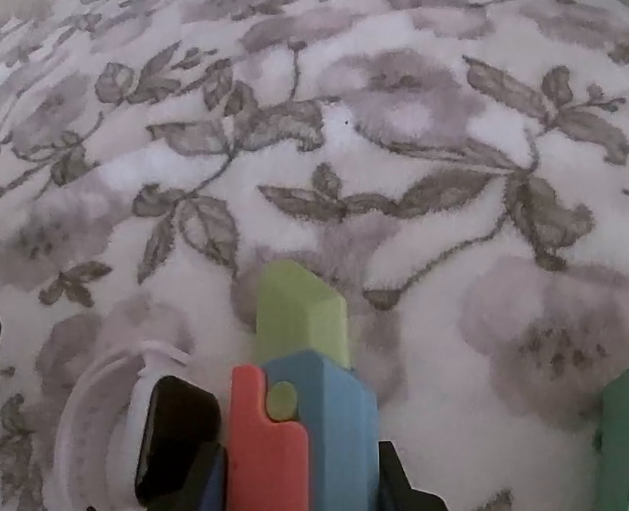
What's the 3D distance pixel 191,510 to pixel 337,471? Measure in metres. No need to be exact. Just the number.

0.03

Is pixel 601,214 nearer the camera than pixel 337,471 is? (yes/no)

No.

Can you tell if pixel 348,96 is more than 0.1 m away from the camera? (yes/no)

Yes.

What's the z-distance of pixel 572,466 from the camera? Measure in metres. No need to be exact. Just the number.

0.11

